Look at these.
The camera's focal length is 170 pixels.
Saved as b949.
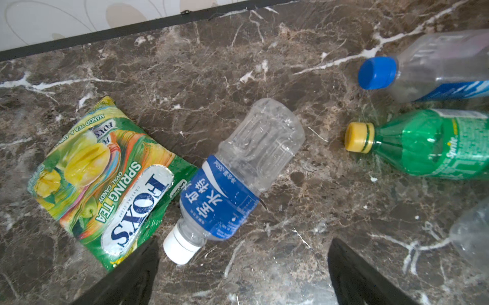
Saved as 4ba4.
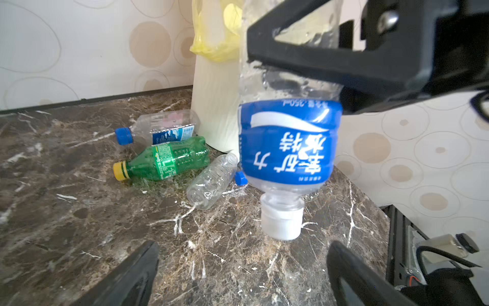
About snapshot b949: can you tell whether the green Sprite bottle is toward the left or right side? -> right
